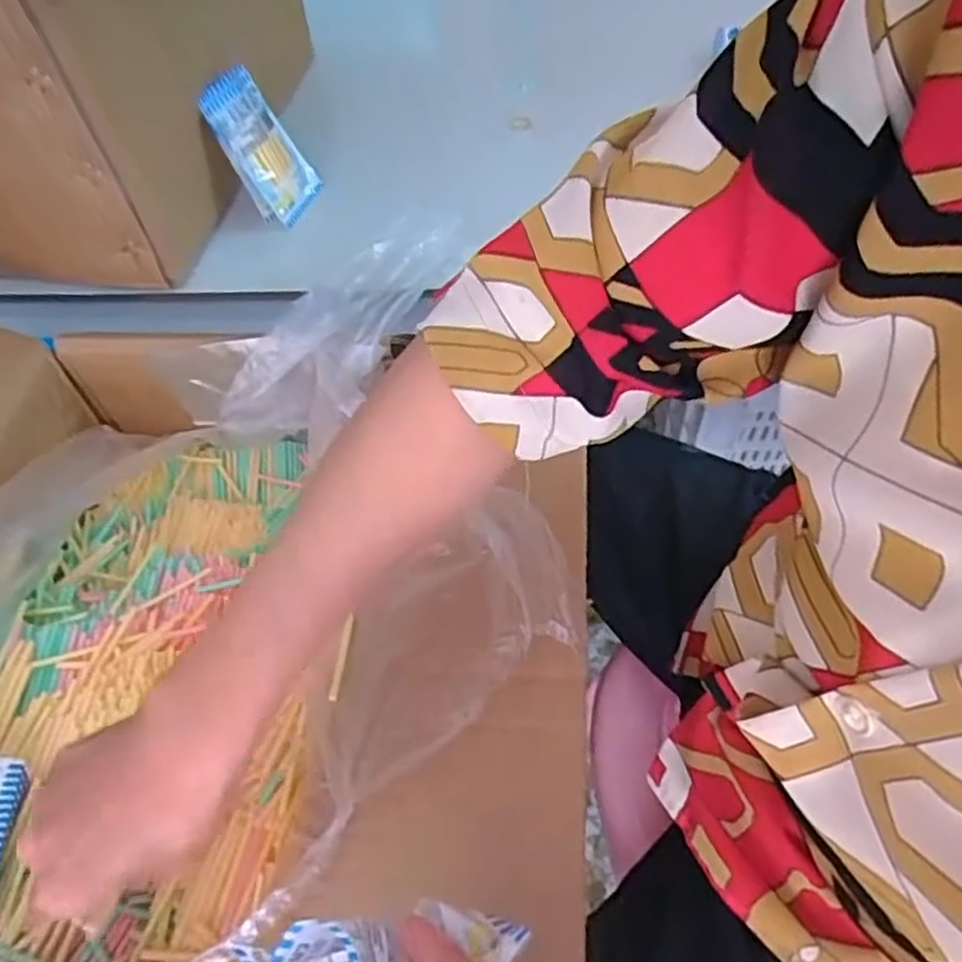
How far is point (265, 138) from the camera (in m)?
0.61
